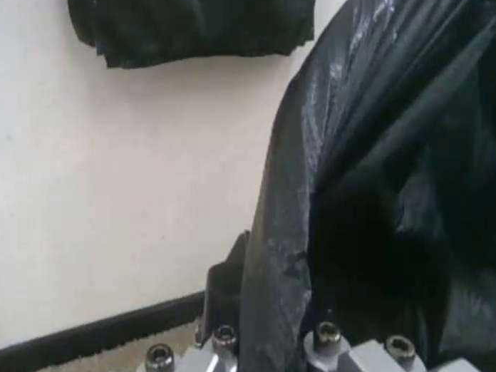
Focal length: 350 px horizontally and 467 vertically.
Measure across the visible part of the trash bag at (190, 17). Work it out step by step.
True span: about 29.5 cm
Edge pixels: (71, 17), (313, 17)
Span in the image = 313 - 71 = 242 px
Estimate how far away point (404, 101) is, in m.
0.156
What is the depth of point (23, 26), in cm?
38.4
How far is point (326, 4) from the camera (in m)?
0.507
